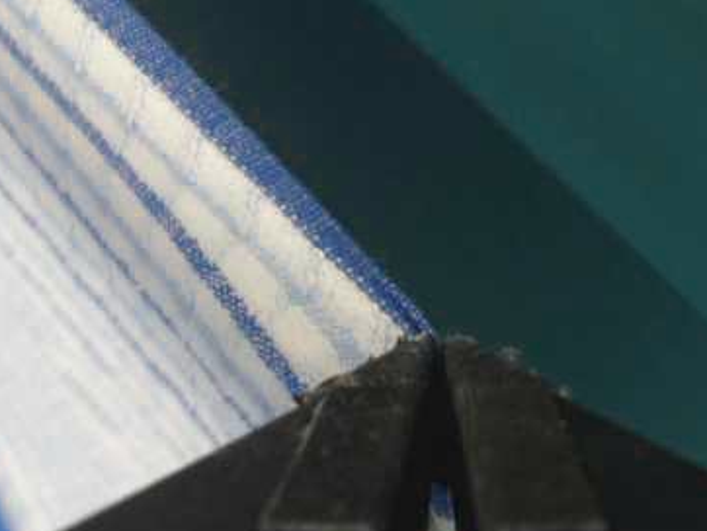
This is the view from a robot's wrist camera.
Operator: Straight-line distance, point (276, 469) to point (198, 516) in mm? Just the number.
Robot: 12
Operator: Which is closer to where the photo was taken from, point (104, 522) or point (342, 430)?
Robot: point (104, 522)
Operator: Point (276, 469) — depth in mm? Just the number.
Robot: 101
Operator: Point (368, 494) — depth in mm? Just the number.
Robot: 95
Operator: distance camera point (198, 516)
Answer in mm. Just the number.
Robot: 90
